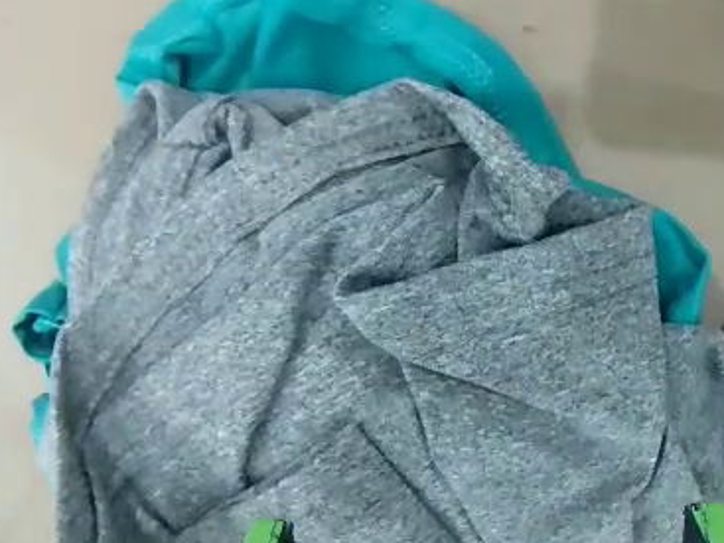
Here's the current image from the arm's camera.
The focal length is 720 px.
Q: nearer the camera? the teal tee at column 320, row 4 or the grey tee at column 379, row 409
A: the grey tee
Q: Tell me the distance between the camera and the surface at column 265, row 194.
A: 0.162 meters
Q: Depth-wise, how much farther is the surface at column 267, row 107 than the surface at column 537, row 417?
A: 0.032 meters
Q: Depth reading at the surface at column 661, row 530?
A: 0.165 meters
